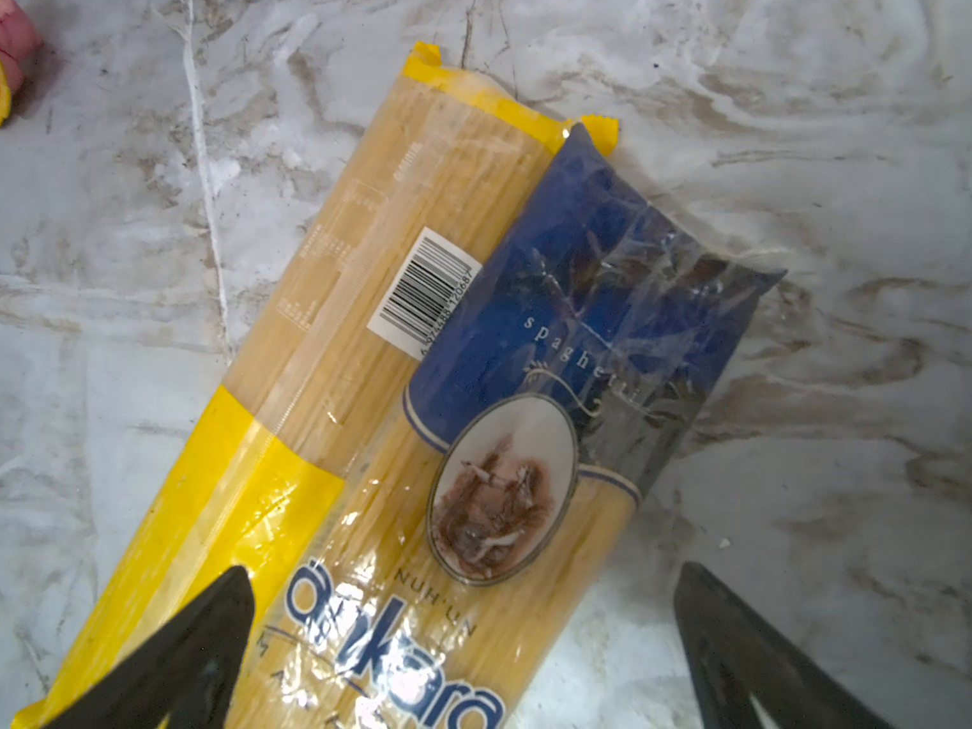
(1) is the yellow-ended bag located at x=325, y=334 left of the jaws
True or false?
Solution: true
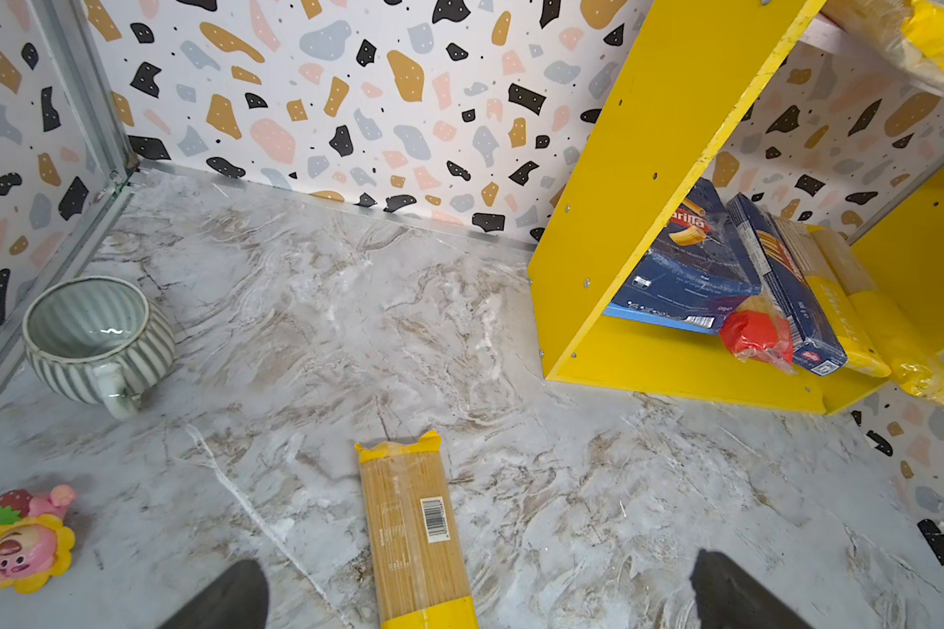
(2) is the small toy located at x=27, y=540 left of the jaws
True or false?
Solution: true
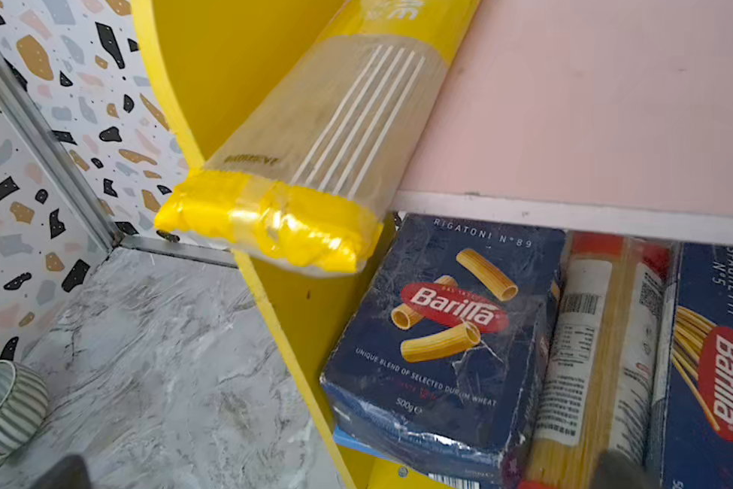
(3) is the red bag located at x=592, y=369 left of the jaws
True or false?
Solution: false
